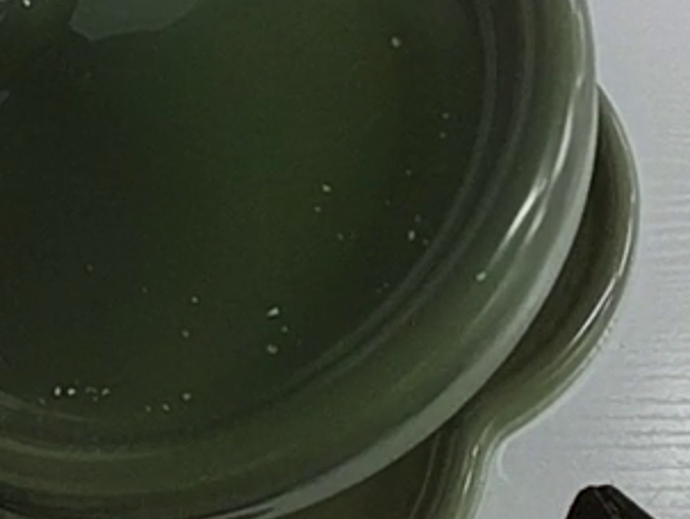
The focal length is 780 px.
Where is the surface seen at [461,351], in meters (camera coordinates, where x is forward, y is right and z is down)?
(0.091, 0.014, 0.011)

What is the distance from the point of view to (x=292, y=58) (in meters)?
0.124

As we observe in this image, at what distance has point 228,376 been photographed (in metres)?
0.104

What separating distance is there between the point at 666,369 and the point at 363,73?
0.150 meters

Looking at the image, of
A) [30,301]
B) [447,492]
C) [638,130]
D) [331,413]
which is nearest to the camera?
[331,413]

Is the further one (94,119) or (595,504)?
(94,119)

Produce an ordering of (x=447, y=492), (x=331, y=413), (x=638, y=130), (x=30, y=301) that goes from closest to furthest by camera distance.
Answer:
(x=331, y=413) < (x=30, y=301) < (x=447, y=492) < (x=638, y=130)

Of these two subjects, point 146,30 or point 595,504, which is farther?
point 146,30

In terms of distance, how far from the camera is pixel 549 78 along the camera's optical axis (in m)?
0.102

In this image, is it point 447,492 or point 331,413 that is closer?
point 331,413

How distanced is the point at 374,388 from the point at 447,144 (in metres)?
0.039

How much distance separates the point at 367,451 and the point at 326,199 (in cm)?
3.9

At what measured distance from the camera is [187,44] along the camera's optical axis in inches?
5.12

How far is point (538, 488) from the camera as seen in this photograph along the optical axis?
0.701 ft

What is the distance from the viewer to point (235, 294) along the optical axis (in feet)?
0.361

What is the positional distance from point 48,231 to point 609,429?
6.54 inches

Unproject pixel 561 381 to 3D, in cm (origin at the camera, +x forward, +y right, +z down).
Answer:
(21.8, 6.2, 3.6)

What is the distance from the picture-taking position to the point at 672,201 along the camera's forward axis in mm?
239

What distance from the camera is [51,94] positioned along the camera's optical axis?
0.437 ft

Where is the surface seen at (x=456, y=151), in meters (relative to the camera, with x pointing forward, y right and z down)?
(0.109, 0.016, -0.015)

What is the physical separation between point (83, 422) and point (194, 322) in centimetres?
2.2

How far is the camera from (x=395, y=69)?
0.391 feet
